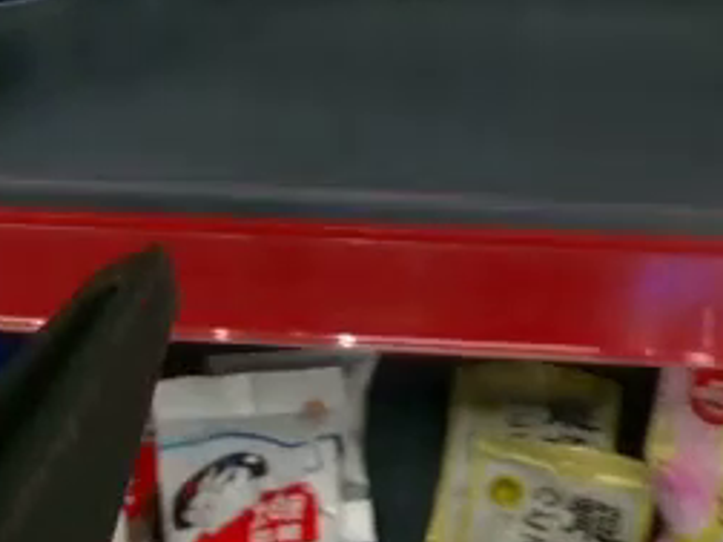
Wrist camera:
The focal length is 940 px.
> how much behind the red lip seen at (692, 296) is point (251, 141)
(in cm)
~4.9cm
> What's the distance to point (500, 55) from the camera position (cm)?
~35.2cm
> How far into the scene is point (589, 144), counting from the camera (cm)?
~30.4cm
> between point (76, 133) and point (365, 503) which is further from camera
Point (365, 503)
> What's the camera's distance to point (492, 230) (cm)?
~28.0cm
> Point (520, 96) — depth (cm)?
~33.0cm
